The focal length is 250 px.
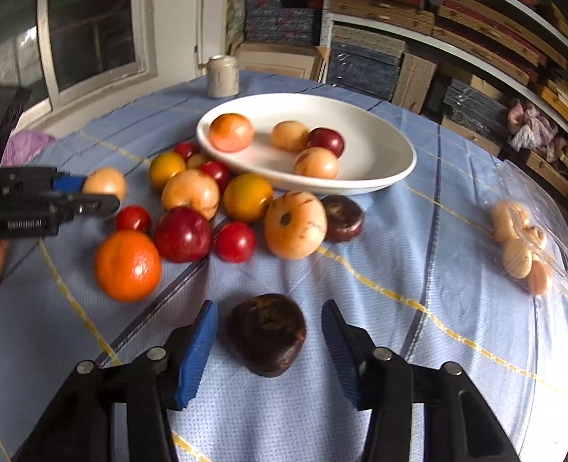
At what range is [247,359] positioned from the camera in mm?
112

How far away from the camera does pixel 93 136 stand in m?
0.332

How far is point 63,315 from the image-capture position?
12.0 cm

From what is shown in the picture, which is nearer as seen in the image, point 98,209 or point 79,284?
point 79,284

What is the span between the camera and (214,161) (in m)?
0.213

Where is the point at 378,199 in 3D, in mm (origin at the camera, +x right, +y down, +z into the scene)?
(96, -33, 239)

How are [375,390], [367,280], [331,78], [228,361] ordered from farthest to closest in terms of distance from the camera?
[331,78] > [367,280] > [228,361] > [375,390]

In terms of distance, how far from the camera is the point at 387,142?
0.297 metres

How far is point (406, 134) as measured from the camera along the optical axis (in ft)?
1.312

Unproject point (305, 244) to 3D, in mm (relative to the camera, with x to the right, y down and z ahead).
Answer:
(14, 9, 157)

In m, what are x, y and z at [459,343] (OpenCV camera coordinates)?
(0.131, 0.080, 0.135)

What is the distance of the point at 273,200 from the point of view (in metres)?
0.186

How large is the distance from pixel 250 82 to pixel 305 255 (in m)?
0.544

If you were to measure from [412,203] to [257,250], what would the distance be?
0.584 feet

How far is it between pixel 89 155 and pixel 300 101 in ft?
1.122

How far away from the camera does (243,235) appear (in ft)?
0.534

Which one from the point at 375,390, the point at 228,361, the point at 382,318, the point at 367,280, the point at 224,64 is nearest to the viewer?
the point at 375,390

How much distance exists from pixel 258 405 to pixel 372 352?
0.075 m

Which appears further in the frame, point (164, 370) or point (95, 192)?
point (95, 192)

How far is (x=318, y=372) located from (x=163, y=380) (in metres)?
0.091

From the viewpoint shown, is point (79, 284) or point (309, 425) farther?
point (79, 284)

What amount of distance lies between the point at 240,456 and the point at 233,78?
0.541m

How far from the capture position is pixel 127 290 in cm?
12.0
